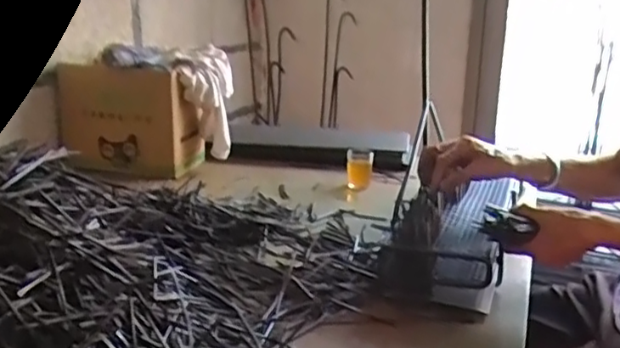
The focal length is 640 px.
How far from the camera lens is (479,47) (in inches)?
96.47

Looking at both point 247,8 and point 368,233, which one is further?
point 247,8

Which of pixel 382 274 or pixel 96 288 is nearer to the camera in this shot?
pixel 96 288

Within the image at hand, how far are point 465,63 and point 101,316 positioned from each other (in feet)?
7.45

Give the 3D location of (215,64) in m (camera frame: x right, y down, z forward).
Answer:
(-0.214, -0.246, 1.434)

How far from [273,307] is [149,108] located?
72.5cm

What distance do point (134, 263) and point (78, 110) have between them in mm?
906

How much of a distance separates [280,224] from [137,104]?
1.680 ft

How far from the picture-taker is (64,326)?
1.835 feet

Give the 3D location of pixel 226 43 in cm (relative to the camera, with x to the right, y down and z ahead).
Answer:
(-30.2, -47.1, 229.6)

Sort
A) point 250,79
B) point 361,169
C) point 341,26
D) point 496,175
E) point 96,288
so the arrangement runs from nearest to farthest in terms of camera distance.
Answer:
point 96,288 < point 496,175 < point 361,169 < point 341,26 < point 250,79

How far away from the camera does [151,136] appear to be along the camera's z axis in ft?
4.71

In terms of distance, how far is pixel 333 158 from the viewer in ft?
4.97

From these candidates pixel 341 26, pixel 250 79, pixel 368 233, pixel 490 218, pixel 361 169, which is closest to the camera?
pixel 490 218

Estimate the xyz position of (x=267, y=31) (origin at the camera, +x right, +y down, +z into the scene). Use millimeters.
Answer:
(-146, -495, 2214)

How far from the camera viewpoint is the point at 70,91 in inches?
57.32

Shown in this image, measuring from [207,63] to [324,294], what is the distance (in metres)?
0.75

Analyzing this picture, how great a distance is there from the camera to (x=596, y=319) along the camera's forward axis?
1070 millimetres

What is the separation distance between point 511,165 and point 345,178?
54.7 cm

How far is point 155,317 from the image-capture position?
2.074ft

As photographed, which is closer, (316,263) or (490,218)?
(490,218)

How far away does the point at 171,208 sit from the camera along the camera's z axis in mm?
1008

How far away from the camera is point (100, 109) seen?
1455 mm
